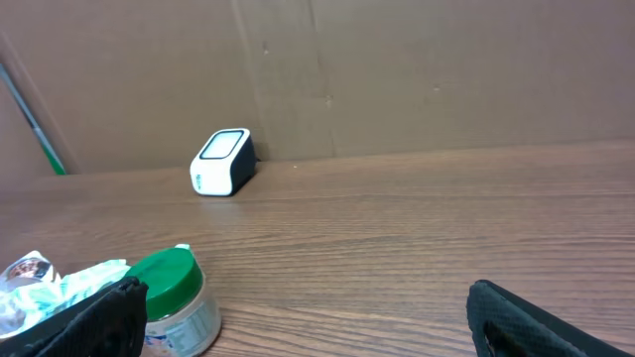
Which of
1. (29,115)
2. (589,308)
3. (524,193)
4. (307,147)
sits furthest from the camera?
(29,115)

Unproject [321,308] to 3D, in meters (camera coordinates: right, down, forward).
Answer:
(0.007, 0.131, 0.319)

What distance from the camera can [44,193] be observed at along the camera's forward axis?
2.575ft

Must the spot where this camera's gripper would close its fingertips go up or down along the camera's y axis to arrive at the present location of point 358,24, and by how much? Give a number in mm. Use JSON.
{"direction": "up", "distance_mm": 286}

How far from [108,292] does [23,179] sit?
3.713 feet

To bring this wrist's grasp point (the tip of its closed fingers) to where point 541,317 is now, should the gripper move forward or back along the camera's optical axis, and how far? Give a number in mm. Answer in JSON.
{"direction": "back", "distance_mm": 26}

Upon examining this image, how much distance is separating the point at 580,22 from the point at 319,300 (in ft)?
1.70

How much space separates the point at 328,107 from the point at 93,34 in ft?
1.75

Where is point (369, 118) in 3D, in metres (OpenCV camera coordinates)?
(0.102, -0.109, 0.598)

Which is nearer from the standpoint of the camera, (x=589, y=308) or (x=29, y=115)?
(x=589, y=308)

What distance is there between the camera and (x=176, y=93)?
693 millimetres

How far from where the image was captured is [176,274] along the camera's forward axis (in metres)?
0.27

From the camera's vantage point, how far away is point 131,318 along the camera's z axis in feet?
0.29

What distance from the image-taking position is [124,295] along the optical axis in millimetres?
84

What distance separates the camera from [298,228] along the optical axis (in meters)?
0.45

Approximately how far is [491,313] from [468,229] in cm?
33.3

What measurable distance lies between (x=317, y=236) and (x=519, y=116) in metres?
0.39

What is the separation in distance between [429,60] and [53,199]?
33.69 inches

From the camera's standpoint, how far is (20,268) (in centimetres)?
41.1

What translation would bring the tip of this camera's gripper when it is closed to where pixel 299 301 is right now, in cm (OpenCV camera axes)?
(-1.6, 9.4, 23.7)

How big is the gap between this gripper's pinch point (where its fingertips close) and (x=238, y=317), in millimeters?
269

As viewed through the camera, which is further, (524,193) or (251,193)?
(251,193)

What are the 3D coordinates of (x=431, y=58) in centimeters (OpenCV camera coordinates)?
(18.9, -19.4, 52.1)

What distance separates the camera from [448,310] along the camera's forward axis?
0.953 ft

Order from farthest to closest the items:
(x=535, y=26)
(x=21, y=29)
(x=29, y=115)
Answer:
(x=29, y=115)
(x=21, y=29)
(x=535, y=26)

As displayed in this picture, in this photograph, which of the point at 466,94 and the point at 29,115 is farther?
the point at 29,115

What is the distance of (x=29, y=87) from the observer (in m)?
0.82
